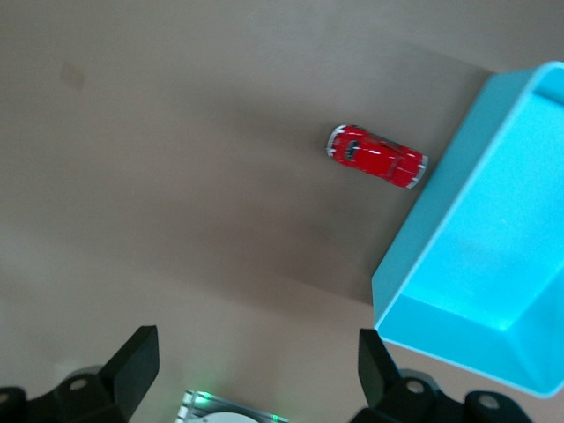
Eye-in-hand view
Is a small rightward camera yaw a good way to centre the red beetle toy? yes
Is 'go right' good advice for getting the gripper to the red beetle toy, judging by the camera view? yes
Which half of the photo should I crop off to keep the part of the blue box located at <493, 264>, left or right? left
